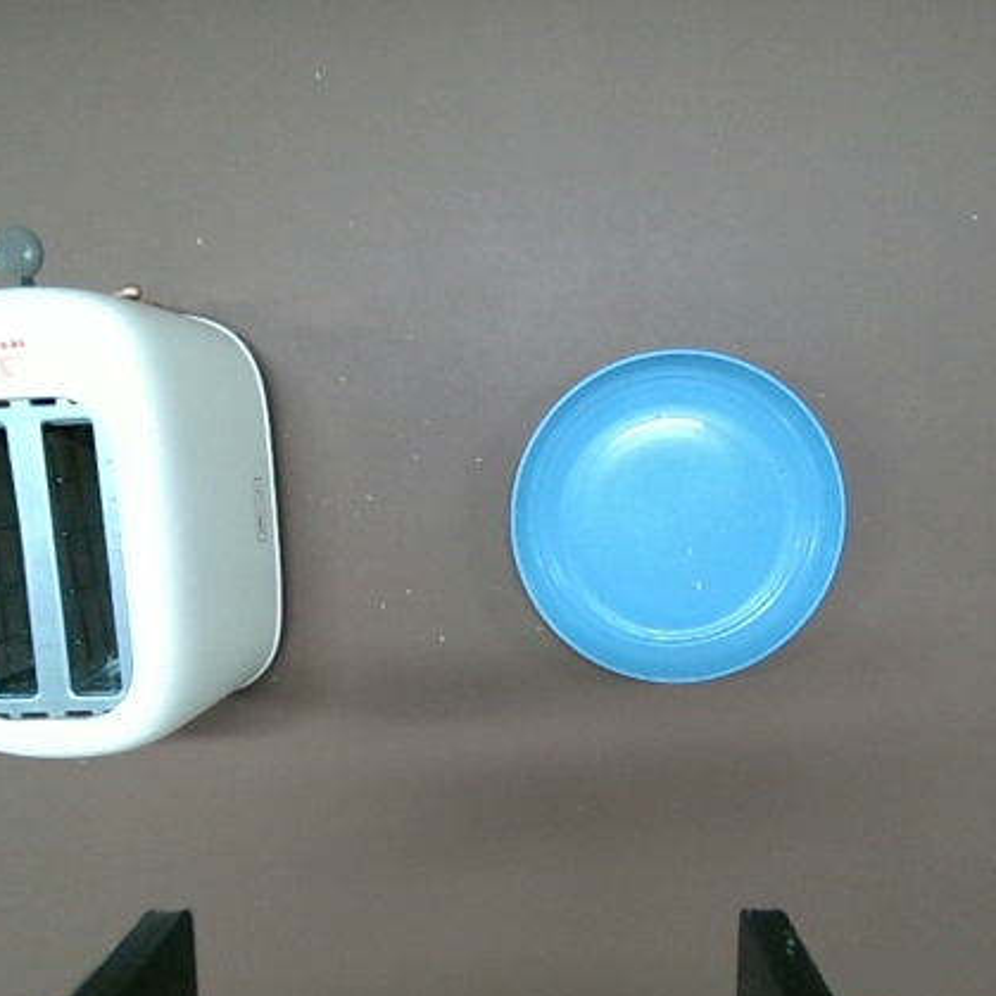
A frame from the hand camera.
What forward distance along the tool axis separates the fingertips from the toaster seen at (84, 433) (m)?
Close to 0.286 meters.
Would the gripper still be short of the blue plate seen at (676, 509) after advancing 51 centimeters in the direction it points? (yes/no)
no
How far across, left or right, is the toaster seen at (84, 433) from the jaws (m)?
Roughly 0.204 meters to the left for the toaster seen at (84, 433).
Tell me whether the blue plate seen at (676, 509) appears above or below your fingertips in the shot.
The blue plate seen at (676, 509) appears above the fingertips in the shot.
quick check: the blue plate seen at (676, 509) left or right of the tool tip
It's right for the blue plate seen at (676, 509).
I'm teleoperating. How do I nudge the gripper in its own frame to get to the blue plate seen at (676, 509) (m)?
In the end effector's own frame, reaching the blue plate seen at (676, 509) takes a move of 0.100 meters to the right, 0.070 meters up and 0.406 meters forward.
